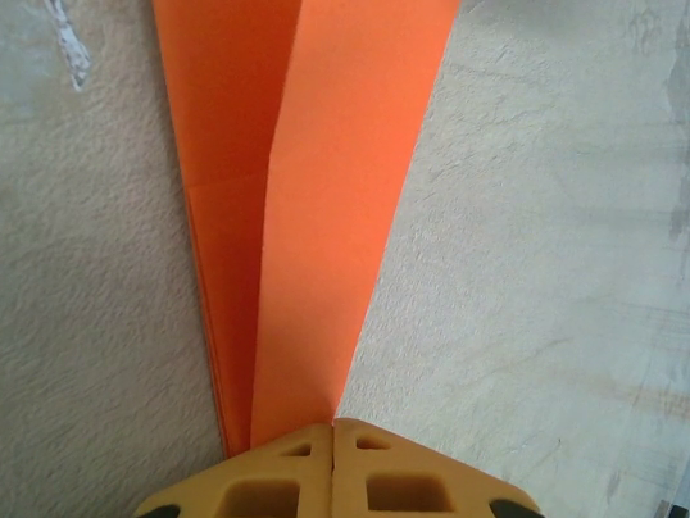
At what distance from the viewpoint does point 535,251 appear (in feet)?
0.54

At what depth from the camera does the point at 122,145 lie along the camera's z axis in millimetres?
64

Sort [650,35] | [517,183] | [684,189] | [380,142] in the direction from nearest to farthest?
[380,142] < [517,183] < [650,35] < [684,189]

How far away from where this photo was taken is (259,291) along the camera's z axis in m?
0.08

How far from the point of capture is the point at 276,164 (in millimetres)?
76

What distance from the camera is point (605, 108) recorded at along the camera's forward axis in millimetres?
201

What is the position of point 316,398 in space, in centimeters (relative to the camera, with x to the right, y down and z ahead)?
(-0.5, 2.5, 8.9)

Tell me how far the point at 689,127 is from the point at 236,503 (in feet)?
1.19

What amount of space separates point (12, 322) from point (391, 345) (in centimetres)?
7.4

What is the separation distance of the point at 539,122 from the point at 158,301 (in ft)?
0.43

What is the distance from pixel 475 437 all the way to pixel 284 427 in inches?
3.18

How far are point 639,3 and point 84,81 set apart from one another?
0.797ft

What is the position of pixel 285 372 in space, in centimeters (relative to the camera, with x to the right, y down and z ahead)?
(-1.0, 1.9, 8.3)

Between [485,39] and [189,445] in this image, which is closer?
[189,445]

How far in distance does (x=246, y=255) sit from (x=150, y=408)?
26 mm

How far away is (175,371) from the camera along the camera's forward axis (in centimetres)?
7.3

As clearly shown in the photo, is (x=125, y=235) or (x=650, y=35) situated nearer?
(x=125, y=235)

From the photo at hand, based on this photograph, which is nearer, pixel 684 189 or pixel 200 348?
pixel 200 348

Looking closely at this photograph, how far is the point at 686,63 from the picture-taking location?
0.975 ft

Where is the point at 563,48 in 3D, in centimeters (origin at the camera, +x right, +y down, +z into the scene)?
(7.1, -6.9, 16.5)

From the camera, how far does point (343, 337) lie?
0.09m

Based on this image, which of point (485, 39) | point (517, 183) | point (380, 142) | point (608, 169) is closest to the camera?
point (380, 142)

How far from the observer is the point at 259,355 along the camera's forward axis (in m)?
0.08
